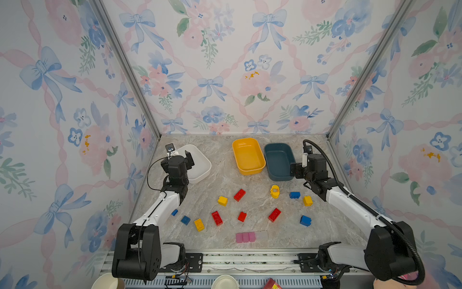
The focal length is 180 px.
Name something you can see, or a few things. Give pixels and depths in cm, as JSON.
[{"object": "yellow square lego", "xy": [222, 200], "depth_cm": 90.9}, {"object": "yellow rounded 120 lego", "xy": [275, 189], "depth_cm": 94.5}, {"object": "red small lego", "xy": [242, 215], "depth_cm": 88.1}, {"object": "dark blue lego", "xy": [185, 220], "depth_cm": 85.8}, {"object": "yellow plastic container", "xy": [248, 154], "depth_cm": 116.7}, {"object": "red lego", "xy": [276, 212], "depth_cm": 88.0}]
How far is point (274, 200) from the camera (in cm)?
93.9
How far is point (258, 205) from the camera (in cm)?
92.0
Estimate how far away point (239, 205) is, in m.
0.921
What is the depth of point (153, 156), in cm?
118.5
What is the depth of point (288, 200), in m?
0.938
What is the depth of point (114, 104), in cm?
82.4
